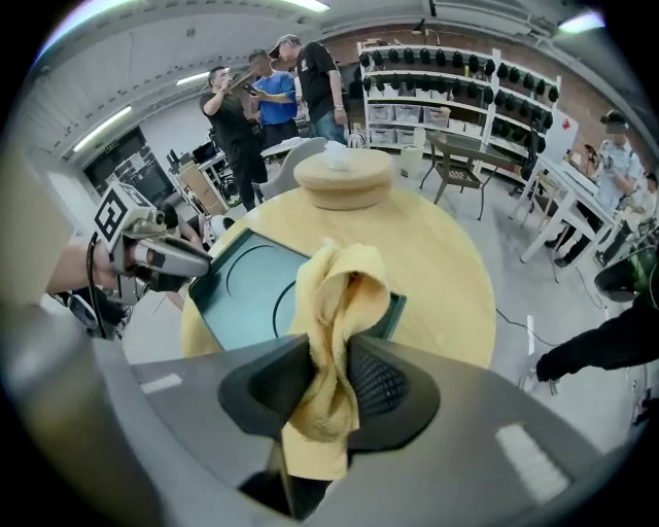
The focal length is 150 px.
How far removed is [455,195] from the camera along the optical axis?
1529mm

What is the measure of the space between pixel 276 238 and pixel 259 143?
1.76m

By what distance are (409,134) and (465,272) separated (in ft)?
10.10

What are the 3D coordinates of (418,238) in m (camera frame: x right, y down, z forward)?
(0.158, -0.037, 0.263)

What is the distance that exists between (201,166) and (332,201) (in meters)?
2.50

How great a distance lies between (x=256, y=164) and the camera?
1.48 meters

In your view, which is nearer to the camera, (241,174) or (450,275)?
(450,275)

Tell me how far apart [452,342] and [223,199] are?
2846 millimetres

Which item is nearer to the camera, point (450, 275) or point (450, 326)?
point (450, 326)

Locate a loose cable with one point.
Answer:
[513, 322]

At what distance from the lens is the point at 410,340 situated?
0.17 meters

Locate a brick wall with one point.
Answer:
(576, 77)

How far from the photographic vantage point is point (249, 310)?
0.522ft

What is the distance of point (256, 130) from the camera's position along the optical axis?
4.267ft

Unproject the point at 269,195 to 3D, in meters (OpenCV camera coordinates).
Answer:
(-0.374, -0.372, 0.837)

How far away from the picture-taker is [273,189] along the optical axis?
79.5 cm

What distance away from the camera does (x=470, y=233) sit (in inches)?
45.84

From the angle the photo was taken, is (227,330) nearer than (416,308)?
Yes

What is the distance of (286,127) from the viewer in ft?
4.34
